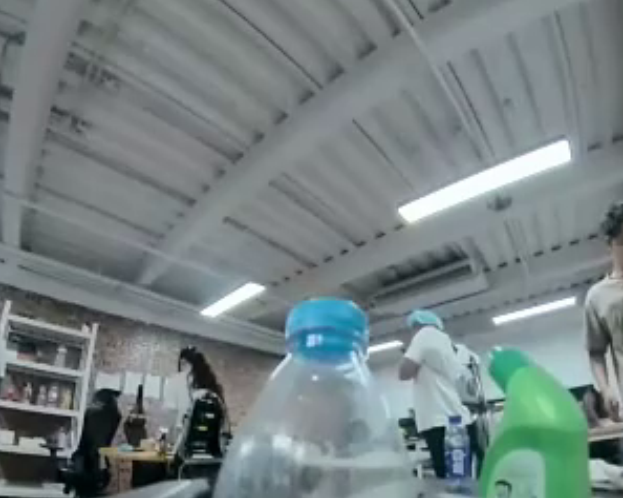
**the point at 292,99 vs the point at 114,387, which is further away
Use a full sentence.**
Of the point at 292,99 and the point at 114,387, the more distant from the viewpoint is the point at 114,387.

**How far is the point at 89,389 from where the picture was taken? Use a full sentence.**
From the viewpoint of this photo, the point at 89,389 is 3.25 meters away.

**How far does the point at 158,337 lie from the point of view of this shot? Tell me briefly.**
The depth of the point at 158,337 is 4.29 meters.

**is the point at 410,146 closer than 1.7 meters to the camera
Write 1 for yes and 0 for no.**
0

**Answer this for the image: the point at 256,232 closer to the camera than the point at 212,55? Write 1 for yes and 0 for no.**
0

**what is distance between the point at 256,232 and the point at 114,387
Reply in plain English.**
Straight-line distance, the point at 256,232 to the point at 114,387: 2.75 meters.

